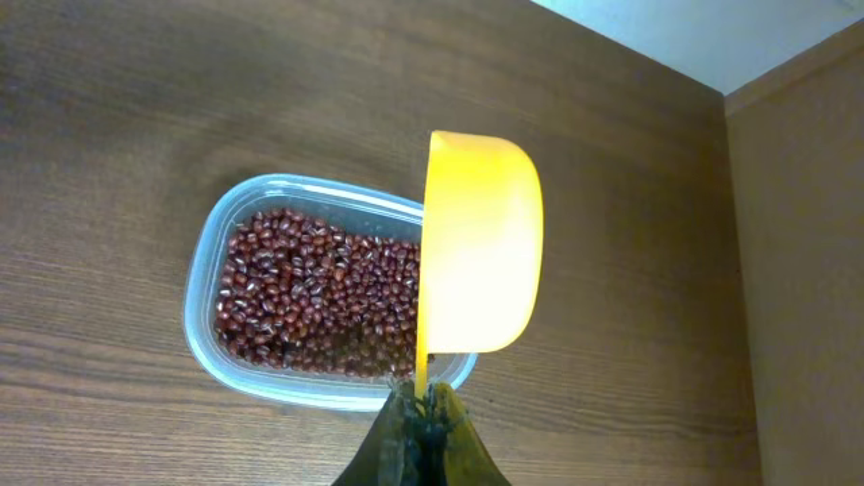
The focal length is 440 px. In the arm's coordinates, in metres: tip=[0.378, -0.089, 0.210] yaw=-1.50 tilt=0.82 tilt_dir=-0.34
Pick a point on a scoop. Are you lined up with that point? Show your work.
Scoop: pixel (481, 242)
Where the gripper would land if it went straight down: (317, 387)
Error right in the picture: about 0.009 m
Error up in the picture: about 0.034 m
Picture right, in the arm's axes = (cos(yaw), sin(yaw)) = (cos(-1.50), sin(-1.50)) = (0.071, -0.997)
Picture up, in the arm's axes = (-sin(yaw), cos(yaw)) = (0.997, 0.071)
Move = error right * picture right + error up * picture up = 0.009 * (0.071, -0.997) + 0.034 * (0.997, 0.071) = (0.035, -0.007) m
Goal = tip + move = (0.378, -0.089) + (0.035, -0.007) = (0.413, -0.096) m
Distance to move = sqrt(0.035^2 + (-0.007)^2) = 0.036 m
Lined up (within 0.02 m)? 0.036 >= 0.02, so no
